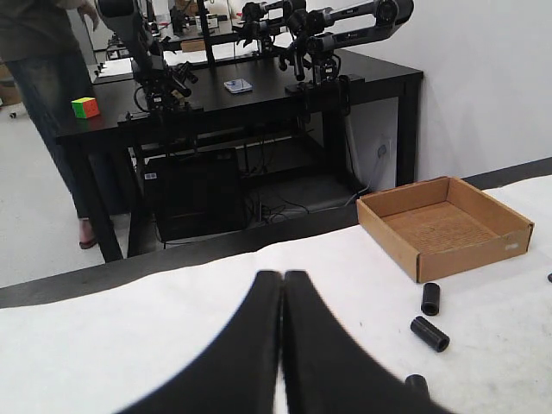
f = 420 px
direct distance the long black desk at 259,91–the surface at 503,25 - 0.75 metres
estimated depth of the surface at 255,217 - 2.11 metres
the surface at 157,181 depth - 1.88 metres
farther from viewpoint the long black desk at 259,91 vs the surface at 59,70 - the surface at 59,70
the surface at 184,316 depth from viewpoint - 0.48 metres
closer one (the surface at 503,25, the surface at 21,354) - the surface at 21,354
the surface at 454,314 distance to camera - 0.44 metres
